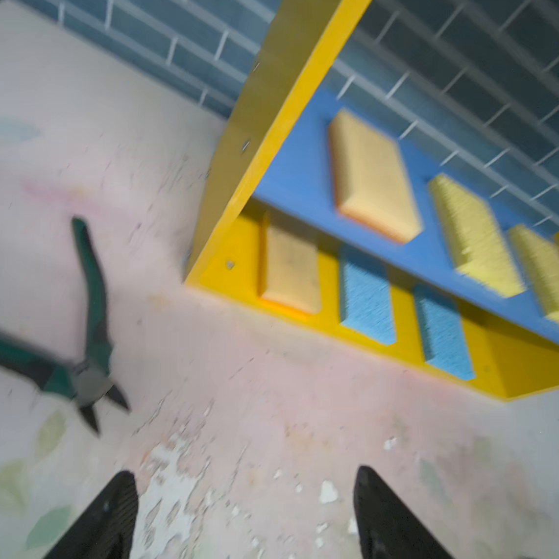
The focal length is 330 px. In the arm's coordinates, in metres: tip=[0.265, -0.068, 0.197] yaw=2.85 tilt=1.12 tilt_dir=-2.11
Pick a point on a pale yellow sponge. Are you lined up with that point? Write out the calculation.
Pale yellow sponge: at (370, 176)
Where the gripper would land if lowered vertically: (115, 514)
Gap right in the picture ≈ 0.127 m
Gap up in the picture ≈ 0.211 m
Picture right, in the arm's axes = (cos(yaw), sin(yaw)) = (cos(2.85), sin(2.85)) = (-0.958, 0.287)
Picture up, in the arm's axes = (-sin(yaw), cos(yaw)) = (-0.287, -0.958)
Move = gap right × picture right + gap up × picture up = 0.127 × (-0.958, 0.287) + 0.211 × (-0.287, -0.958) = (-0.182, -0.166) m
Goal = tip + move = (0.265, -0.068) + (-0.182, -0.166) = (0.083, -0.234) m
Distance to move = √((-0.182)² + (-0.166)²) = 0.246 m
Lined up (within 0.02 m)? 0.246 ≥ 0.02, so no
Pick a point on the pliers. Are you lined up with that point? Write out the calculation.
Pliers: at (80, 382)
Where the gripper would land if lowered vertically: (115, 514)
Gap right in the picture ≈ -0.044 m
Gap up in the picture ≈ 0.076 m
Picture right, in the arm's axes = (cos(yaw), sin(yaw)) = (cos(2.85), sin(2.85)) = (-0.958, 0.287)
Picture up, in the arm's axes = (-sin(yaw), cos(yaw)) = (-0.287, -0.958)
Move = gap right × picture right + gap up × picture up = -0.044 × (-0.958, 0.287) + 0.076 × (-0.287, -0.958) = (0.020, -0.085) m
Goal = tip + move = (0.265, -0.068) + (0.020, -0.085) = (0.285, -0.153) m
Distance to move = √(0.020² + (-0.085)²) = 0.087 m
Lined up (within 0.02 m)? 0.087 ≥ 0.02, so no
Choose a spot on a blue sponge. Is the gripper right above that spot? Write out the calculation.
Blue sponge: at (364, 290)
Where the gripper would land if lowered vertically: (115, 514)
Gap right in the picture ≈ 0.257 m
Gap up in the picture ≈ 0.228 m
Picture right, in the arm's axes = (cos(yaw), sin(yaw)) = (cos(2.85), sin(2.85)) = (-0.958, 0.287)
Picture up, in the arm's axes = (-sin(yaw), cos(yaw)) = (-0.287, -0.958)
Move = gap right × picture right + gap up × picture up = 0.257 × (-0.958, 0.287) + 0.228 × (-0.287, -0.958) = (-0.312, -0.145) m
Goal = tip + move = (0.265, -0.068) + (-0.312, -0.145) = (-0.047, -0.213) m
Distance to move = √((-0.312)² + (-0.145)²) = 0.344 m
Lined up (within 0.02 m)? 0.344 ≥ 0.02, so no
